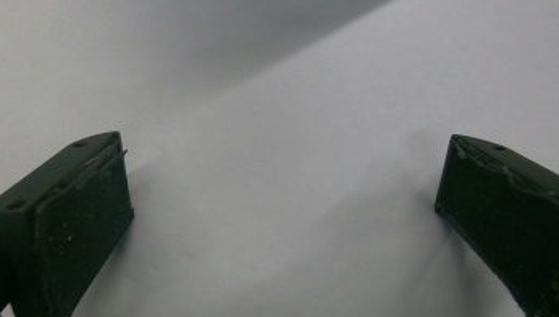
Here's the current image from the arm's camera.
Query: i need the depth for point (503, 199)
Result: 6.6 cm
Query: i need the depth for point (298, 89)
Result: 11.4 cm
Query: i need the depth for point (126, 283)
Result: 8.5 cm
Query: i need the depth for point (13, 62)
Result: 11.0 cm
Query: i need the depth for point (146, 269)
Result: 8.7 cm
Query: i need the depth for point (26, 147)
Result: 9.8 cm
